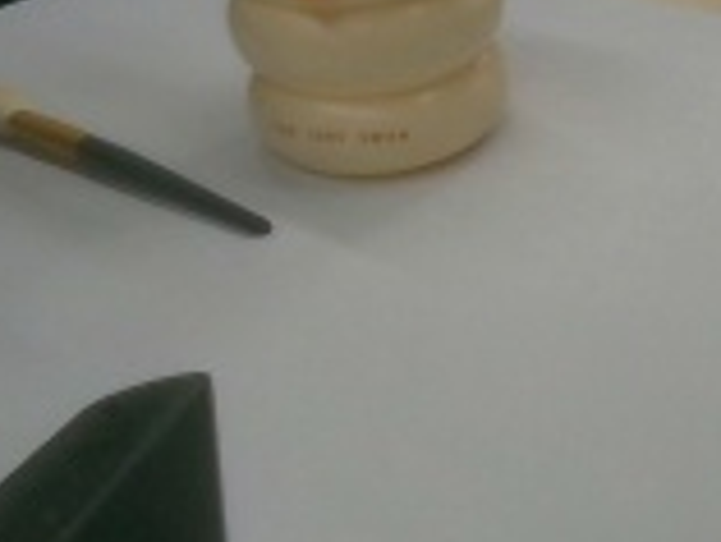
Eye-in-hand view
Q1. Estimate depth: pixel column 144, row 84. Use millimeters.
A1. ~481 millimeters.

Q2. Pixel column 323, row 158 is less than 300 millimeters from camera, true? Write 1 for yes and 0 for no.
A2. 0

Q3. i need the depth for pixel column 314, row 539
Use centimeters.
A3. ~24.0 centimeters.

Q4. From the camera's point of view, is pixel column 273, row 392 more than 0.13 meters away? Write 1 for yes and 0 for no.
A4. 1

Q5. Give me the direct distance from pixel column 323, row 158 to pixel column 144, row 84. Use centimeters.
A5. ~14.2 centimeters.

